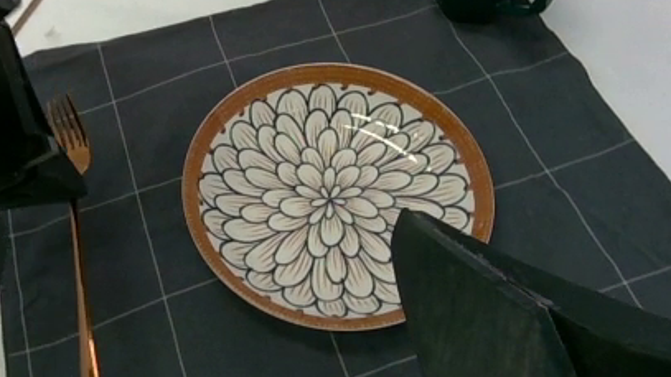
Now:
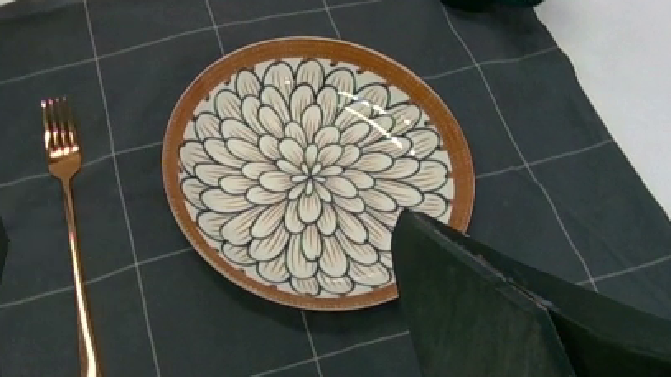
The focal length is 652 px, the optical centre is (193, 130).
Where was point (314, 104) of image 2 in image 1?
[328, 128]
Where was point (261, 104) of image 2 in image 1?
[276, 132]
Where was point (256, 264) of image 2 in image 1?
[282, 289]
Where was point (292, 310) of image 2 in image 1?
[320, 332]
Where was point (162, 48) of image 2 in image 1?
[176, 86]
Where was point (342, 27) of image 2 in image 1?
[350, 51]
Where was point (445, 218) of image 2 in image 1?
[467, 229]
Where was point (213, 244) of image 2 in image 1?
[238, 273]
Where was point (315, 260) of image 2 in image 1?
[341, 282]
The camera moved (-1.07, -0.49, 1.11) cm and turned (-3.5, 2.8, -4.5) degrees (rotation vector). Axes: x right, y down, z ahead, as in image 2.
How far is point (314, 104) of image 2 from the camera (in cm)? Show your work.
Match in image 1: (328, 128)
Lens distortion: small
Corrected for the turn = (328, 128) rotated by (3.5, -2.8, 4.5) degrees = (297, 98)
Shift in x = 297 - 314 = -17 px
Pixels from centre = 297 - 193 = 104 px
Depth = (focal length * move right - pixels from centre * move ahead) / shift = (652 * (-1.07) - 104 * 1.11) / (-17) = (-697.64 - 115.44) / (-17) = -813.08 / (-17) = 47.8 cm
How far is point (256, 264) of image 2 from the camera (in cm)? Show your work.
Match in image 1: (282, 289)
Lens distortion: small
Corrected for the turn = (282, 289) rotated by (3.5, -2.8, 4.5) degrees = (238, 252)
Shift in x = 238 - 256 = -18 px
Pixels from centre = 238 - 193 = 45 px
Depth = (focal length * move right - pixels from centre * move ahead) / shift = (652 * (-1.07) - 45 * 1.11) / (-18) = (-697.64 - 49.95) / (-18) = -747.59 / (-18) = 41.5 cm
